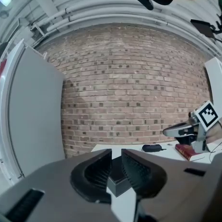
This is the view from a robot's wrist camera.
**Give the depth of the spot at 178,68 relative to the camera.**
Roughly 62.5 cm from the viewpoint.

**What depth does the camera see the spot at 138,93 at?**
Roughly 67.8 cm from the viewpoint.

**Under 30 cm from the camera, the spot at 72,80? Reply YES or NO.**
NO

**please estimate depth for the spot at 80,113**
Its depth is about 73.7 cm.

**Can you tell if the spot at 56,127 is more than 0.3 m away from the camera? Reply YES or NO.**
YES

